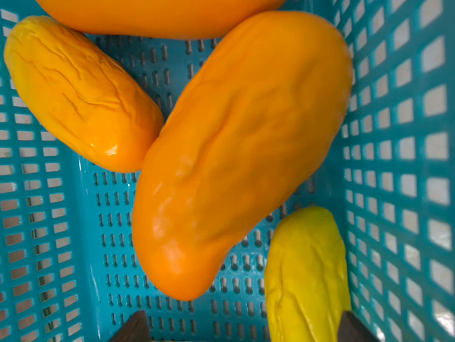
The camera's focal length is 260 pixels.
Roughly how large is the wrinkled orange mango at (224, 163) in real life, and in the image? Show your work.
True span ~ 13.1 cm
Edge pixels: (144, 270), (330, 24)
Apparent span = sqrt((330 - 144)**2 + (270 - 24)**2) = 308 px
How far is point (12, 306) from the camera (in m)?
0.163
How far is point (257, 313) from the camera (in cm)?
17.3
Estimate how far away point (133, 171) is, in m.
0.145
